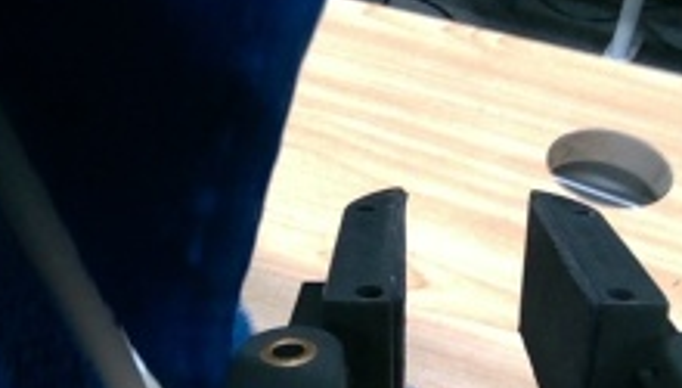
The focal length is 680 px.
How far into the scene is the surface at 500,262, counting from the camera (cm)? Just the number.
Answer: 23
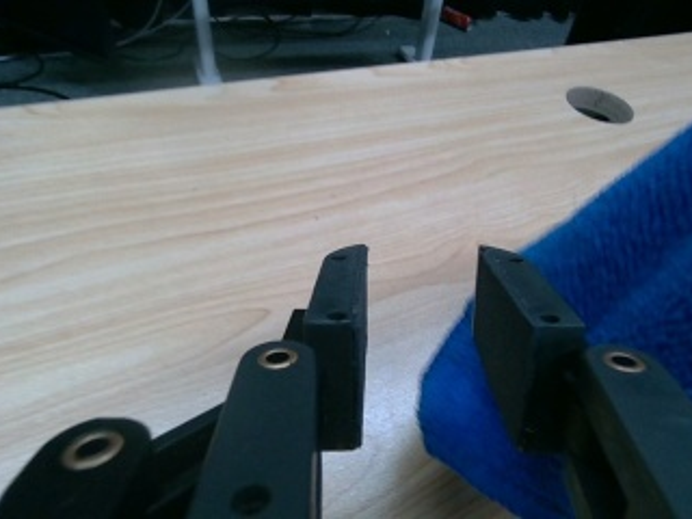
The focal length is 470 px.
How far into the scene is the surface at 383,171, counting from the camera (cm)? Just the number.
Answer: 26
